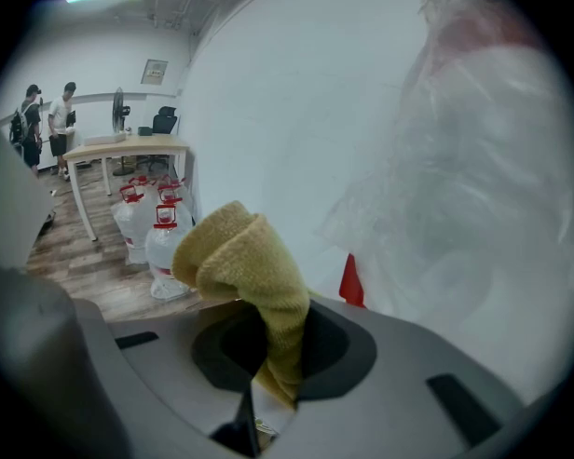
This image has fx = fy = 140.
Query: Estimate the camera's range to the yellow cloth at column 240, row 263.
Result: 0.071 meters, roughly.
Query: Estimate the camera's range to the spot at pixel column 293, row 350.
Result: 0.083 meters, roughly.
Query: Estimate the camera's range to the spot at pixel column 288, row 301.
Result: 0.076 meters, roughly.
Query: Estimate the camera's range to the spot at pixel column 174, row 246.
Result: 0.610 meters, roughly.
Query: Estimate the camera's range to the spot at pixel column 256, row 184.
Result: 0.454 meters, roughly.
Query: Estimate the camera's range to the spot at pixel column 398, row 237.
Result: 0.209 meters, roughly.
